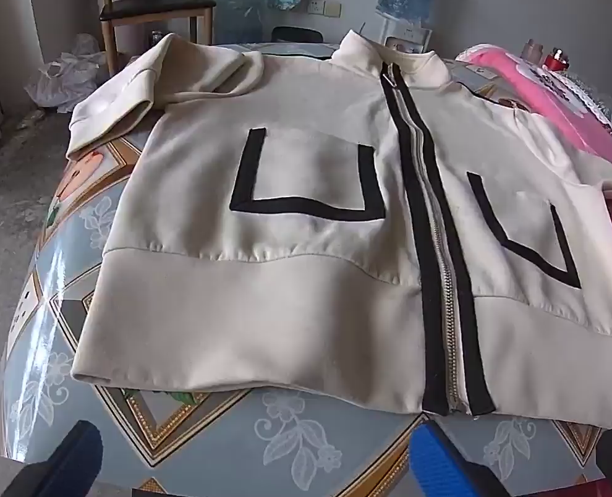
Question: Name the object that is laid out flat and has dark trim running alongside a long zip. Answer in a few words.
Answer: a zip-up jacket

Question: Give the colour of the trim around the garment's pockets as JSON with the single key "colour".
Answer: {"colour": "black"}

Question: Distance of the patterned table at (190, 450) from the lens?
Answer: That's 164mm.

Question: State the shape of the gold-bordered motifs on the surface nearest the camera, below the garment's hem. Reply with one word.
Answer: diamond

